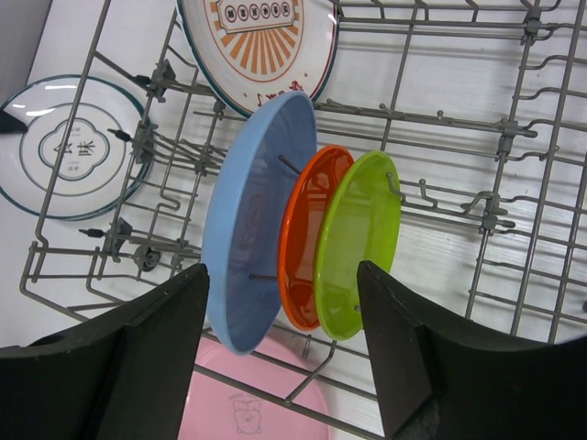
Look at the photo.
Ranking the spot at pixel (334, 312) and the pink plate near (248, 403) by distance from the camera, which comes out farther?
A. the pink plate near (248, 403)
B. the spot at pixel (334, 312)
A. the pink plate near (248, 403)
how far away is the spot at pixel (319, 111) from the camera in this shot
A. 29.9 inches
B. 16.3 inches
B. 16.3 inches
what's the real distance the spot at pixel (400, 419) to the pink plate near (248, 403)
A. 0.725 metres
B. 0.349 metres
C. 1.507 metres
B. 0.349 metres
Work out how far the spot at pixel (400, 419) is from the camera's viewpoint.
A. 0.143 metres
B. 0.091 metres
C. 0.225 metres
B. 0.091 metres
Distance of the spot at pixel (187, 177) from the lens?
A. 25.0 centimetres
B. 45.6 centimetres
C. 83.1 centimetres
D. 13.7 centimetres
B. 45.6 centimetres
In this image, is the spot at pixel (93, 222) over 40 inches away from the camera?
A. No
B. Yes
A. No
